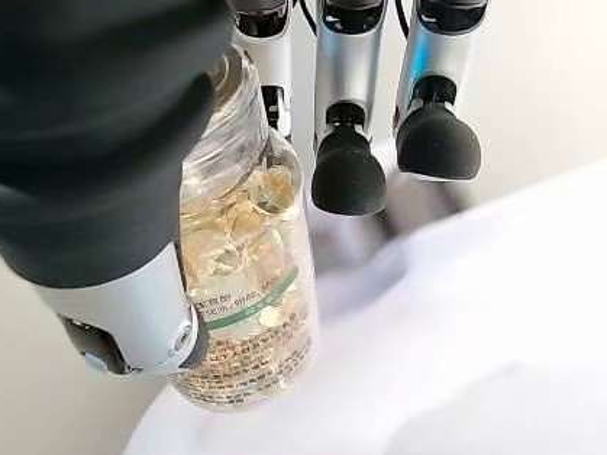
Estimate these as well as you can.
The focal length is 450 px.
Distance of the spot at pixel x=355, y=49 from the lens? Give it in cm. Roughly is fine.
11 centimeters
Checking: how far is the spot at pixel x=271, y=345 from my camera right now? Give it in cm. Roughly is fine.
12 centimeters
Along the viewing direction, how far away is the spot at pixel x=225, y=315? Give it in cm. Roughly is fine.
11 centimeters
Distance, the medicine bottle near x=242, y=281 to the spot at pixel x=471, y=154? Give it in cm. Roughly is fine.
7 centimeters
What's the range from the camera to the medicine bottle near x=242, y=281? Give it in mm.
106 millimeters
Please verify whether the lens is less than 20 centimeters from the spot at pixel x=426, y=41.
Yes
